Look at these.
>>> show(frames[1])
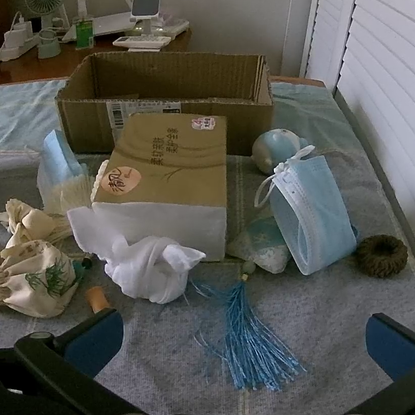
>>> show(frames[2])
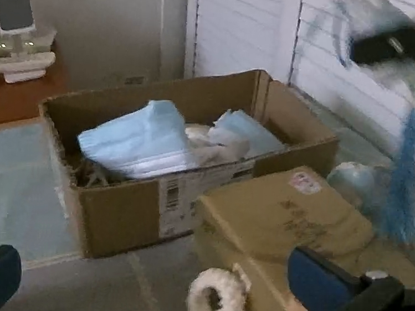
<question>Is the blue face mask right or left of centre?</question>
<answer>left</answer>
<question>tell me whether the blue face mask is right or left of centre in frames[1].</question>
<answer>right</answer>
